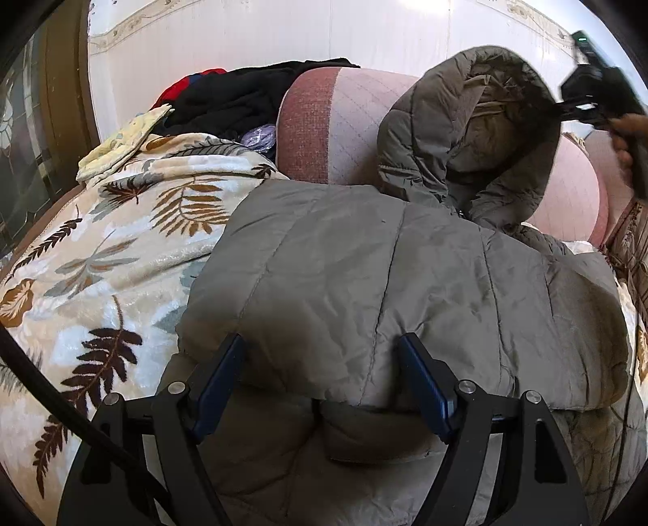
Q1. Say which is more distant from the camera: the point at column 219, row 437 or the point at column 242, row 154.
A1. the point at column 242, row 154

Q2. How much more distant than the point at column 270, row 421 is the point at column 382, row 133?
A2. approximately 15.6 cm

Q3. Depth estimate for the point at column 352, row 361, please.
A3. approximately 10.8 cm

Q4. Tell me how far into the scene the point at column 373, row 286 sits, measured from the camera.
A4. approximately 13.3 cm

